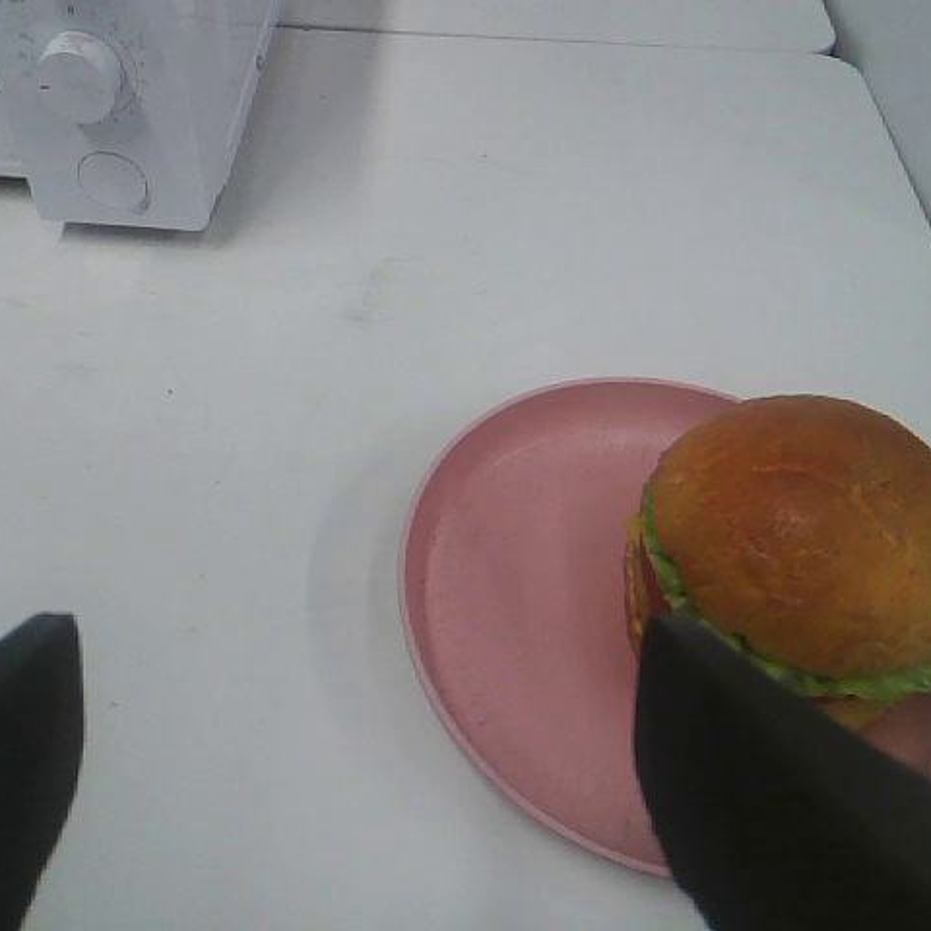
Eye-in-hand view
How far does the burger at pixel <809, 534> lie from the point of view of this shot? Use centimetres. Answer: 28.5 centimetres.
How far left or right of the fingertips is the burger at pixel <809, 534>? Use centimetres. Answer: Right 13.3 centimetres.
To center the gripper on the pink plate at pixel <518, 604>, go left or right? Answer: Right.
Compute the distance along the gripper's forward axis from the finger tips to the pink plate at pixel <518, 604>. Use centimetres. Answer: 23.5 centimetres.
